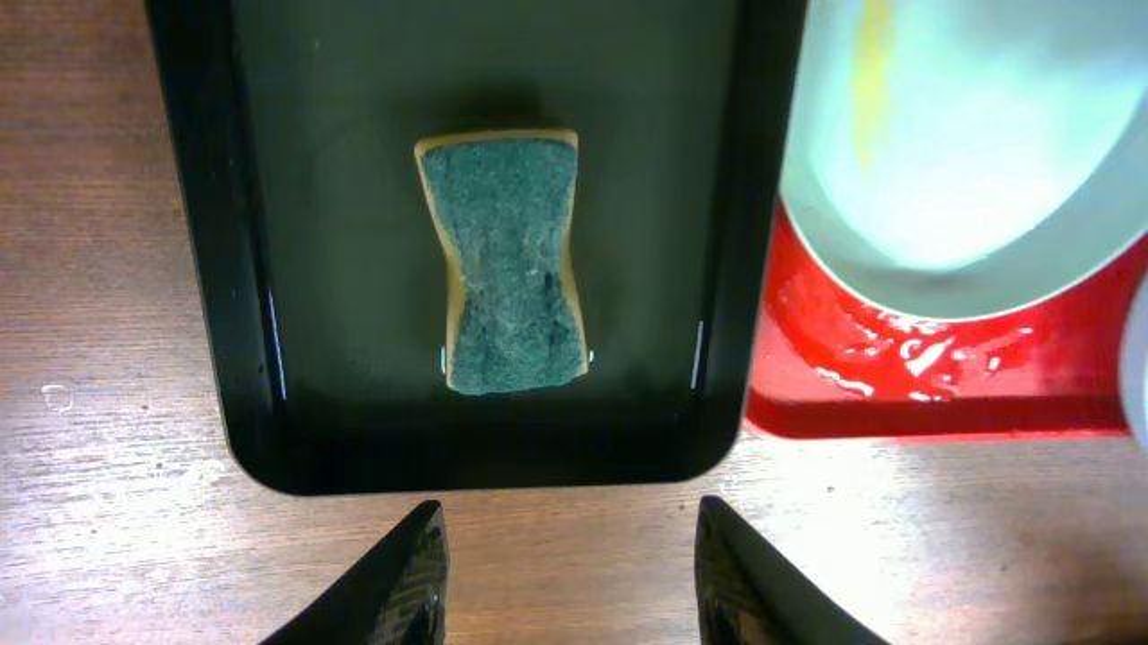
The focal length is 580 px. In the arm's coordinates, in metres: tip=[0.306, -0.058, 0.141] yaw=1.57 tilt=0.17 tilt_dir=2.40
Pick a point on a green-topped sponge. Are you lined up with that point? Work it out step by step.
Green-topped sponge: pixel (512, 264)
Spot straight below the gripper: (536, 305)
Error right in the image ≈ -0.008 m
Error up in the image ≈ 0.015 m
Image right, in the arm's axes = (cos(yaw), sin(yaw)) = (cos(1.57), sin(1.57)) = (0.001, 1.000)
Image up, in the arm's axes = (-sin(yaw), cos(yaw)) = (-1.000, 0.001)
Move = error right × image right + error up × image up = -0.008 × (0.001, 1.000) + 0.015 × (-1.000, 0.001) = (-0.015, -0.008) m
Goal = tip + move = (0.306, -0.058) + (-0.015, -0.008) = (0.291, -0.066) m
Length of the move = √((-0.015)² + (-0.008)²) = 0.017 m
Lined up (within 0.02 m)? 0.017 < 0.02, so yes
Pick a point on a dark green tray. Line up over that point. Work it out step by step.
Dark green tray: pixel (214, 359)
Spot straight below the gripper: (536, 305)
Error right in the image ≈ -0.106 m
Error up in the image ≈ -0.011 m
Image right, in the arm's axes = (cos(yaw), sin(yaw)) = (cos(1.57), sin(1.57)) = (0.001, 1.000)
Image up, in the arm's axes = (-sin(yaw), cos(yaw)) = (-1.000, 0.001)
Move = error right × image right + error up × image up = -0.106 × (0.001, 1.000) + (-0.011) × (-1.000, 0.001) = (0.011, -0.106) m
Goal = tip + move = (0.306, -0.058) + (0.011, -0.106) = (0.317, -0.164) m
Length of the move = √(0.011² + (-0.106)²) = 0.107 m
Lined up before the move (within 0.02 m)? 0.107 ≥ 0.02, so no
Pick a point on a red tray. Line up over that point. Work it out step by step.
Red tray: pixel (933, 387)
Spot straight below the gripper: (536, 305)
Error right in the image ≈ 0.193 m
Error up in the image ≈ -0.057 m
Image right, in the arm's axes = (cos(yaw), sin(yaw)) = (cos(1.57), sin(1.57)) = (0.001, 1.000)
Image up, in the arm's axes = (-sin(yaw), cos(yaw)) = (-1.000, 0.001)
Move = error right × image right + error up × image up = 0.193 × (0.001, 1.000) + (-0.057) × (-1.000, 0.001) = (0.057, 0.193) m
Goal = tip + move = (0.306, -0.058) + (0.057, 0.193) = (0.363, 0.135) m
Length of the move = √(0.057² + 0.193²) = 0.201 m
Lined up before the move (within 0.02 m)? 0.201 ≥ 0.02, so no
